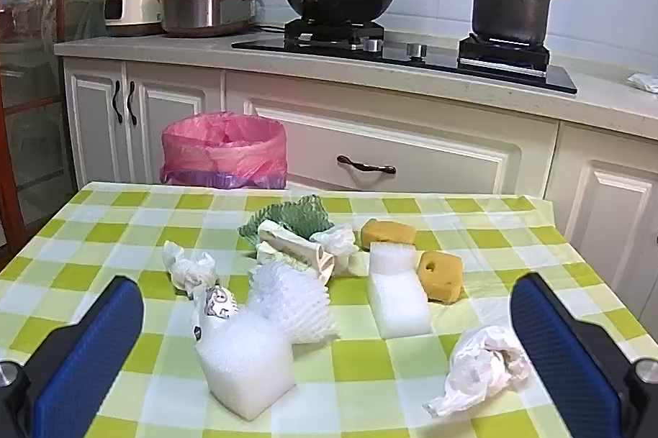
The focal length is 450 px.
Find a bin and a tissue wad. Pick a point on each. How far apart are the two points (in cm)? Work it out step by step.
Bin: at (225, 148), depth: about 74.1 cm
Tissue wad: at (189, 270), depth: about 46.0 cm
Offset across the image: about 13.9 cm
Depth offset = 74.1 - 46.0 = 28.1 cm
Total distance = sqrt(offset across the image^2 + depth offset^2) = sqrt(13.9^2 + 28.1^2) = 31.3 cm
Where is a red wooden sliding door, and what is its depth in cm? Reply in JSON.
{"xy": [42, 6], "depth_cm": 135.3}
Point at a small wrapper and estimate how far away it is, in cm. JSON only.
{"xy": [216, 302], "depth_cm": 37.3}
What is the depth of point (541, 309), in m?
0.094
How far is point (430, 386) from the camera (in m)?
0.361
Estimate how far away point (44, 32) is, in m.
1.394
